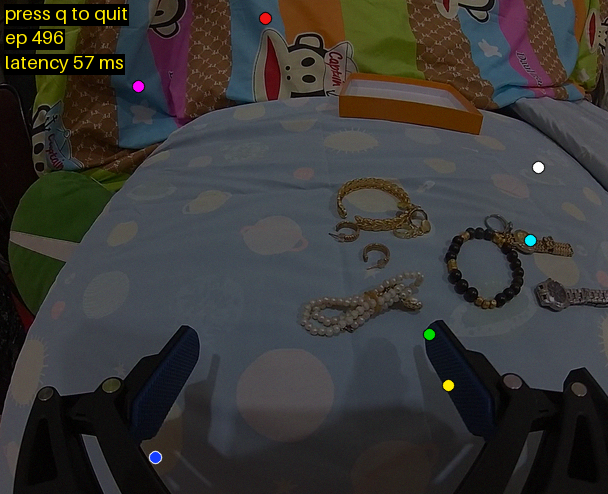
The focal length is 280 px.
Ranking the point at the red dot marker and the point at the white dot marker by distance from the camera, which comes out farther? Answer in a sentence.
It's the point at the red dot marker.
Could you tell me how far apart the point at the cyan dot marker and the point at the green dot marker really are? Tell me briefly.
Around 5.5 inches, point to point.
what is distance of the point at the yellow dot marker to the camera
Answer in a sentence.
The point at the yellow dot marker sits about 3.3 inches away.
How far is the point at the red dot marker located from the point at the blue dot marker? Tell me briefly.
Looks like 24.9 inches.
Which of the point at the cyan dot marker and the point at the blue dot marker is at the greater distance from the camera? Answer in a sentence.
It would be the point at the cyan dot marker.
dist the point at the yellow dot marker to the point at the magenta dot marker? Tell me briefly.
Somewhere around 26.1 inches.
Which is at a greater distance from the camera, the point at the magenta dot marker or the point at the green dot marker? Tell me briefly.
Looks like the point at the magenta dot marker.
